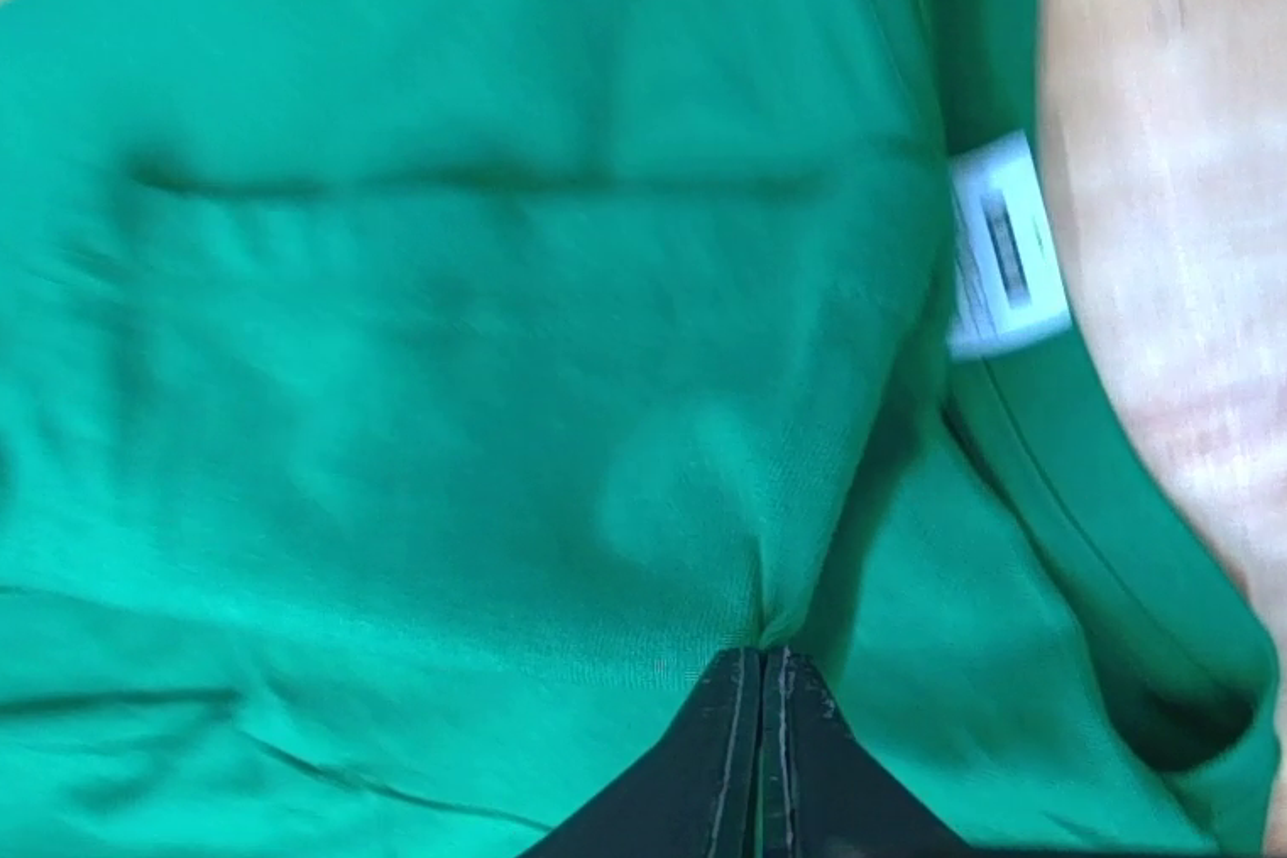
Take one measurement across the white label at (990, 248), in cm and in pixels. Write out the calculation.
Real span ≈ 3.3 cm
Edge pixels: (968, 152), (1014, 349)
Span in pixels = √((1014 - 968)² + (349 - 152)²) = 202 px
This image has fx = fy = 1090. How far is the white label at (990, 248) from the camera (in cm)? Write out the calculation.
Distance = focal length × real span / span in pixels = 1090 × 3.3 / 202 = 17.8 cm
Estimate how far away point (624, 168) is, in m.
0.192
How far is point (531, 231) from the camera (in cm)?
19.9
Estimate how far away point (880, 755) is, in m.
0.212
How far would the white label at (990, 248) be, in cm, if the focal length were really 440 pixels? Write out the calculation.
Distance = focal length × real span / span in pixels = 440 × 3.3 / 202 = 7.2 cm
